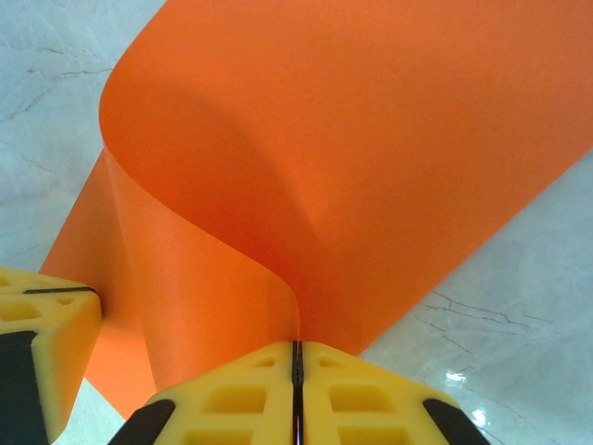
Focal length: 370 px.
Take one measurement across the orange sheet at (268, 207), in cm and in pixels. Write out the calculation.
True size ≈ 13.0 cm
Opposite edges: (73, 207), (521, 207)
Apparent size = 521 − 73 = 448 px
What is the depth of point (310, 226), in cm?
9.6
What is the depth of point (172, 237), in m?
0.109
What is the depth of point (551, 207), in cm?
7.8
